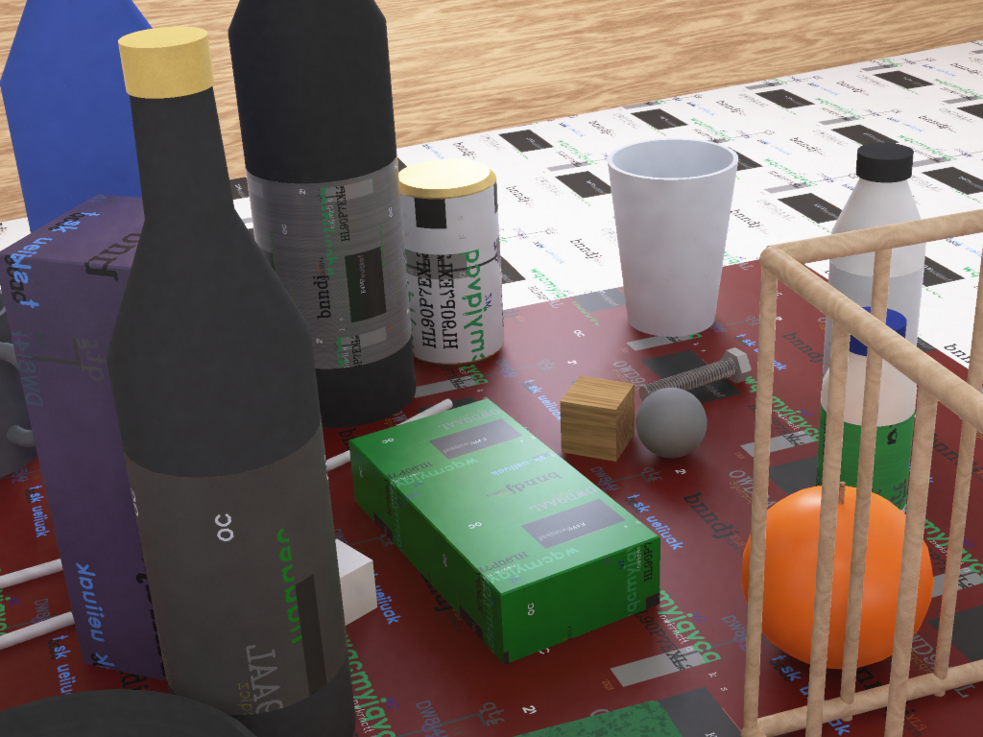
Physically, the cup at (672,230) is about 0.134m in length.
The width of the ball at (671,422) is 0.039m.
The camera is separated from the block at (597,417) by 0.797m.
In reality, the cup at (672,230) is 0.070m wide.
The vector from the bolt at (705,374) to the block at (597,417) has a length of 0.103m.
